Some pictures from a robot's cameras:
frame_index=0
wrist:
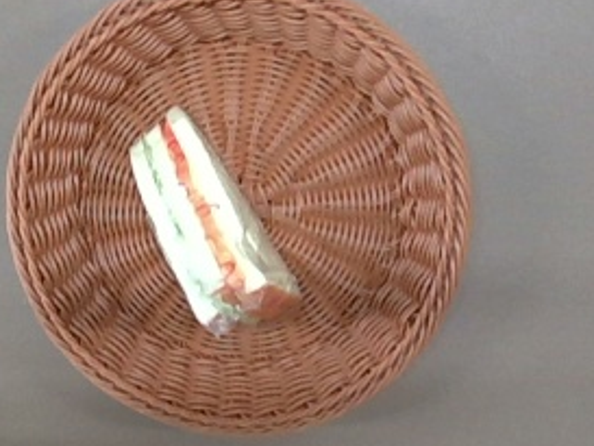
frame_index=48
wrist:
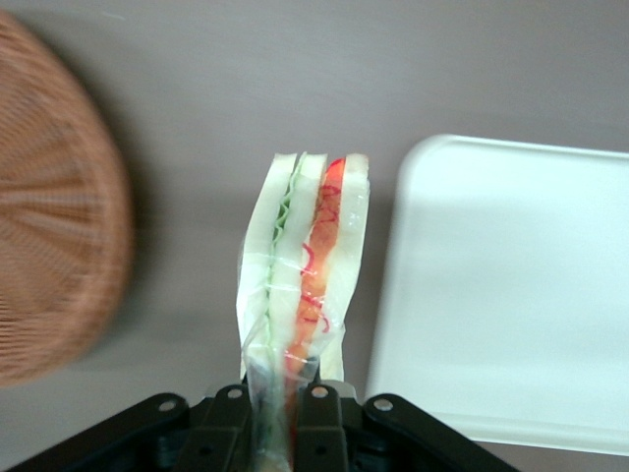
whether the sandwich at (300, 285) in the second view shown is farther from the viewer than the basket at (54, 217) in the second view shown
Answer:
no
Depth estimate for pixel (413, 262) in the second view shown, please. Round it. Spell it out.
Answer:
thirty-two centimetres
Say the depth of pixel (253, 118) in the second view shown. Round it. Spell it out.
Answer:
twenty-nine centimetres
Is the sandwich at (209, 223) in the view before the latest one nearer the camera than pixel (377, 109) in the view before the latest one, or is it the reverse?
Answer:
the sandwich at (209, 223) in the view before the latest one
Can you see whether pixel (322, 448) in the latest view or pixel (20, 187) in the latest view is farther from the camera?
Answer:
pixel (20, 187) in the latest view
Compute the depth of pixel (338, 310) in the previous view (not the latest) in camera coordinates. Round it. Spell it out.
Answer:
fifty-eight centimetres
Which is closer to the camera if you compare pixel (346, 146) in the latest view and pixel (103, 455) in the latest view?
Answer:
pixel (103, 455) in the latest view
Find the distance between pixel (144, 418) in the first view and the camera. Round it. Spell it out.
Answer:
sixty-one centimetres
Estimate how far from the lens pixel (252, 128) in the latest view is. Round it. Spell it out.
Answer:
twenty-nine centimetres
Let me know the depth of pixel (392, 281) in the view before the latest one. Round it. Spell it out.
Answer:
fifty-seven centimetres
